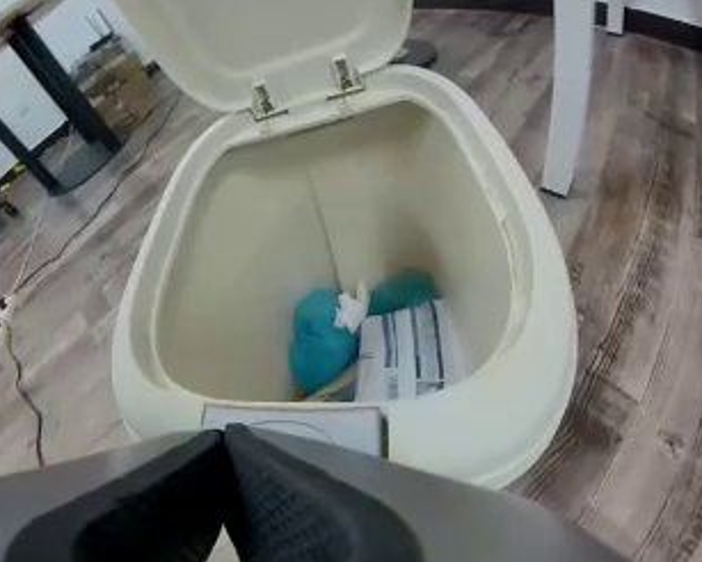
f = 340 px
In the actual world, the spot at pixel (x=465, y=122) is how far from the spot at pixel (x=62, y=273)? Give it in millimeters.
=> Roughly 1341 millimeters.
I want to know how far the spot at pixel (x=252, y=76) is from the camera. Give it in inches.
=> Roughly 10.1 inches.
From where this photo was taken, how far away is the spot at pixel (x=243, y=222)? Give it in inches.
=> Roughly 12.8 inches.
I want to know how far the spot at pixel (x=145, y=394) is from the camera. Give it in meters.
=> Roughly 0.166 meters.
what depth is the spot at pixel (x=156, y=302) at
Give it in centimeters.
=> Roughly 20.6 centimeters.
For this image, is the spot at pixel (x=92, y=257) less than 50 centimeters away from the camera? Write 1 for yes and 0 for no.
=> 0
